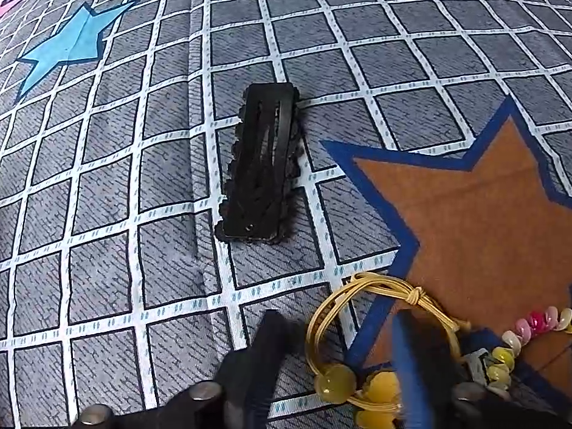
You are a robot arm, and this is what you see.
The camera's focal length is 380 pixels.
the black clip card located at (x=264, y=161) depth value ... 15.5 cm
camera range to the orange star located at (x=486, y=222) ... 14.6 cm
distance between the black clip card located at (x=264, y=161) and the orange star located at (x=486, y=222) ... 9.6 cm
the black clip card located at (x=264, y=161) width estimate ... 3.0 cm
